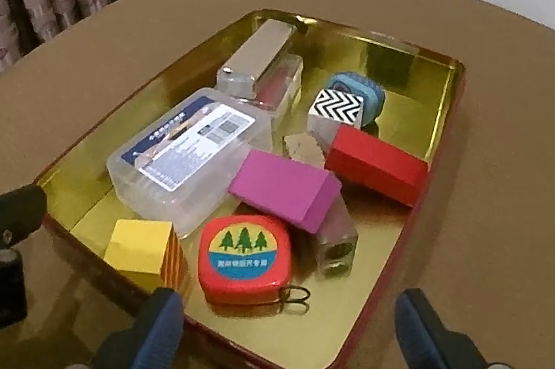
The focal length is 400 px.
the tape measure located at column 246, row 260 depth: 8.4 in
